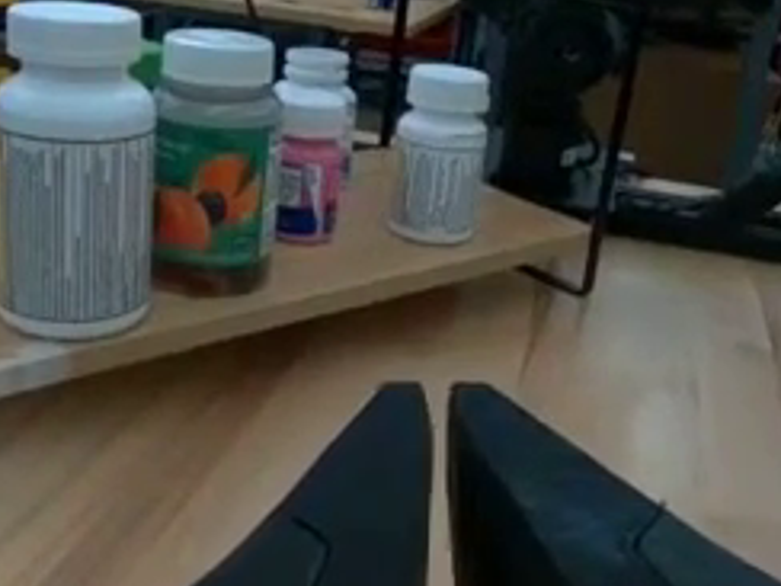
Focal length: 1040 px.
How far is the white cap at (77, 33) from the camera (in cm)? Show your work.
True size ~ 4.8 cm
Endpoints: (8, 33), (139, 33)
Size in pixels = 139 - 8 = 131 px
Depth = focal length * true size / size in pixels = 1040 * 4.8 / 131 = 38.1 cm
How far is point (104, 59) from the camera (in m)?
0.392
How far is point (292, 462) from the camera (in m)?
0.444
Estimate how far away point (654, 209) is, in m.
0.769
